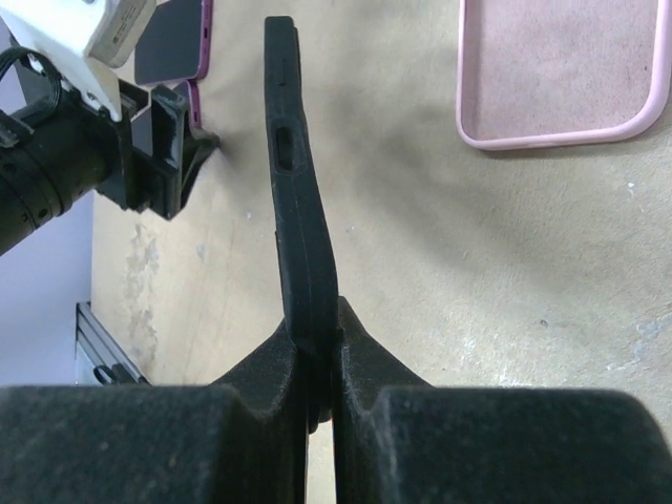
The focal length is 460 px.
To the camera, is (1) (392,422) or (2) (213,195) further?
(2) (213,195)

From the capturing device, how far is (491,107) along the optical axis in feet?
0.641

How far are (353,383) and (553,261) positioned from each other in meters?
0.133

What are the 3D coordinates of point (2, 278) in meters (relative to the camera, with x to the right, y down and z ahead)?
(-0.467, 0.038, 0.620)

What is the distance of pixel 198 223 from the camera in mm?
402

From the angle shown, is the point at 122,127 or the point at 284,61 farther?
the point at 122,127

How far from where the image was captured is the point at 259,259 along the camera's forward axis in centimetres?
33.3

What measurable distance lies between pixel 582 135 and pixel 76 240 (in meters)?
0.687

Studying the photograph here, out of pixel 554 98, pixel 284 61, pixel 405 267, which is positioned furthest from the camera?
pixel 405 267

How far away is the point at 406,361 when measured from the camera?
23.6cm

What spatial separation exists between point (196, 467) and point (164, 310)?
1.539 feet

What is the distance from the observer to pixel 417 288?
0.230 m

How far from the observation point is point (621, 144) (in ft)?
0.533

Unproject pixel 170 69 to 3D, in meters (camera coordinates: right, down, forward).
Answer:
(-0.151, -0.166, 0.413)

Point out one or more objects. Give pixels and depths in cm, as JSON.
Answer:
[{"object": "pink case", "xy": [565, 74], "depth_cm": 17.3}, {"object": "black phone case", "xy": [297, 200], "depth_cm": 11.5}]

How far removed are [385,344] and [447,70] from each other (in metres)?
0.140

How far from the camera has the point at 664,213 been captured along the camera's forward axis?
6.05 inches

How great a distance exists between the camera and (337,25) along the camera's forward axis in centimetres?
26.5
